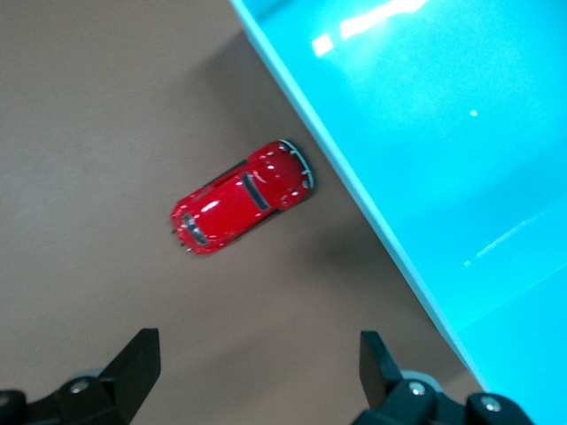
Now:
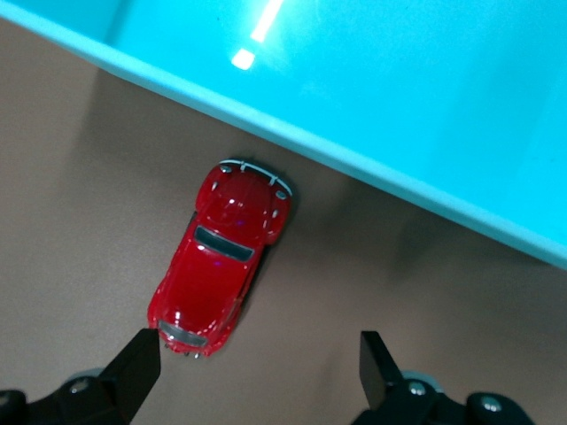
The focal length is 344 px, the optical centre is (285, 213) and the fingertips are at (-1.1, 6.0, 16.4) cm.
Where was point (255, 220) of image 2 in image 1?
[281, 190]
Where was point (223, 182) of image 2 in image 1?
[276, 155]
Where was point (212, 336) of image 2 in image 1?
[210, 242]
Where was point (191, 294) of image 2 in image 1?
[215, 210]
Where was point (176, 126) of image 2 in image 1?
[267, 98]
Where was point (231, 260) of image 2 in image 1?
[253, 204]
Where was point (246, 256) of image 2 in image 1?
[264, 208]
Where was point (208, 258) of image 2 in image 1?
[240, 194]
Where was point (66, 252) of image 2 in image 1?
[146, 133]
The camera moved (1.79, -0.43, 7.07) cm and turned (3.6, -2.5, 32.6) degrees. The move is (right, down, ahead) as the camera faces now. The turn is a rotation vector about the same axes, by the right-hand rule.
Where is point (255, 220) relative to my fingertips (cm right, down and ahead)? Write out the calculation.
In image 1: (281, 190)
Lens distortion: small
Without the rotation = (281, 190) rotated by (-3.6, 2.5, -32.6) degrees = (289, 212)
Shift in x = 289 − 255 = 34 px
Pixels from centre = 289 − 285 = 4 px
Depth = (focal length × move right − pixels from centre × move ahead) / shift = (344 × 1.79 − 4 × 7.07) / 34 = (615.76 − 28.28) / 34 = 587.48 / 34 = 17.3 cm
Right of the camera = (x − centre x) × depth / focal length = (255 − 285) × 17.3 / 344 = -1.5 cm
Down from the camera = (y − centre y) × depth / focal length = (220 − 213) × 17.3 / 344 = 0.4 cm
Offset = (right, down, depth) − fingertips = (-1.5, 0.4, 17.3) − (-1.1, 6.0, 16.4) = (-0.4, -5.6, 0.9) cm
Is that point where the fingertips would close? no
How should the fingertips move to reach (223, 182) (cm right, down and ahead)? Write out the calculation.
In image 1: (276, 155)
Lens distortion: small
Without the rotation = (276, 155) rotated by (-3.6, 2.5, -32.6) degrees = (267, 186)
Shift in x = 267 − 223 = 44 px
Pixels from centre = 267 − 285 = -18 px
Depth = (focal length × move right − pixels from centre × move ahead) / shift = (344 × 1.79 − (-18) × 7.07) / 44 = (615.76 − (-127.26)) / 44 = 743.02 / 44 = 16.9 cm
Right of the camera = (x − centre x) × depth / focal length = (223 − 285) × 16.9 / 344 = -3.0 cm
Down from the camera = (y − centre y) × depth / focal length = (182 − 213) × 16.9 / 344 = -1.5 cm
Offset = (right, down, depth) − fingertips = (-3.0, -1.5, 16.9) − (-1.1, 6.0, 16.4) = (-1.9, -7.5, 0.5) cm
Is that point where the fingertips would close? no
